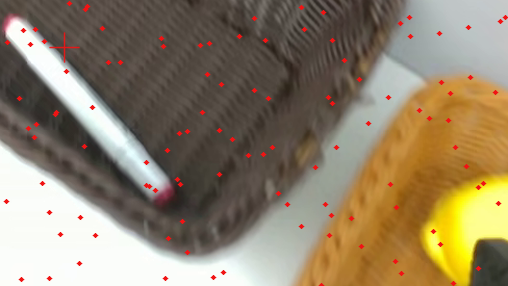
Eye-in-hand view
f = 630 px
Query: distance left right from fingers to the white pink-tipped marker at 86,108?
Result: left 0.079 m
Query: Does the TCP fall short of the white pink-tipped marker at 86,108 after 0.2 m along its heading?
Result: yes
